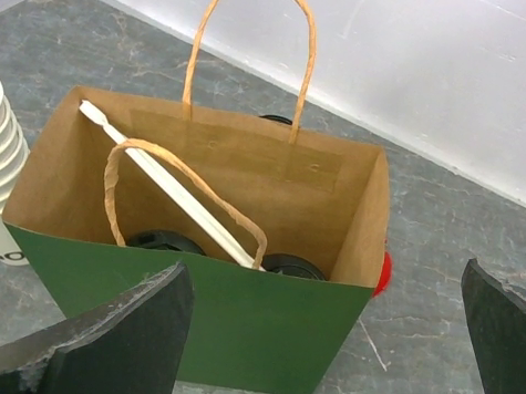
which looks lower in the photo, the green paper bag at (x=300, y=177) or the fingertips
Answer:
The fingertips
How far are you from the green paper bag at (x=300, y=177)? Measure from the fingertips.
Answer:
Approx. 0.225m
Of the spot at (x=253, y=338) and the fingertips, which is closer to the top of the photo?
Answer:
The fingertips
